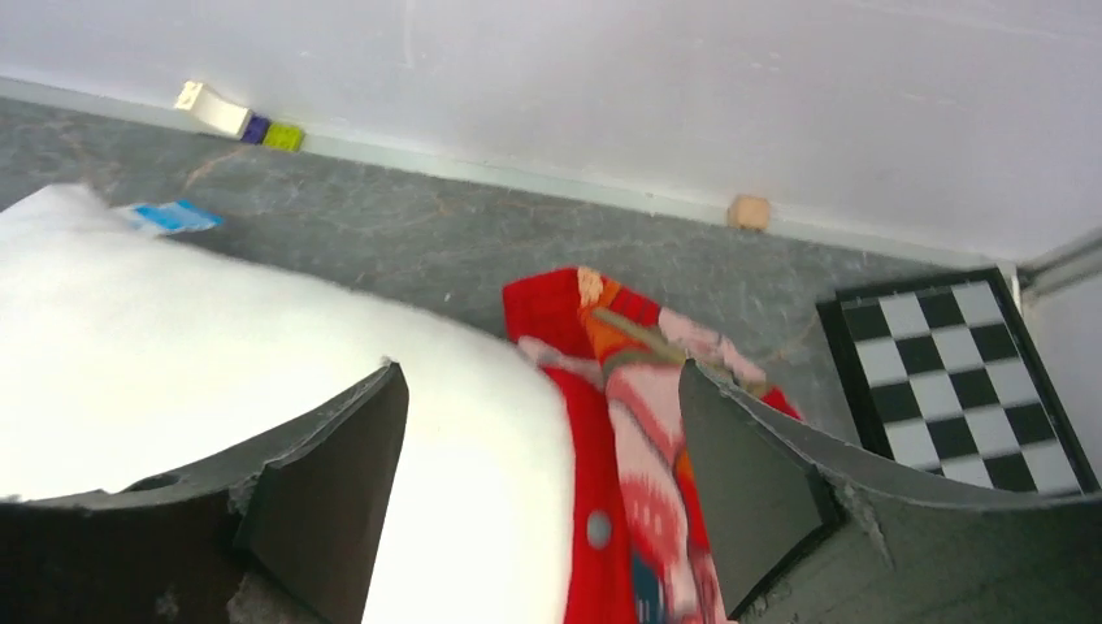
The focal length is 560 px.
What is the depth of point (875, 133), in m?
0.445
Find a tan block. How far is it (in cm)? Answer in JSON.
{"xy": [749, 211], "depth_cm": 54.6}
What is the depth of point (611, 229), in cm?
54.8
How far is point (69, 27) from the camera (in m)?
0.506
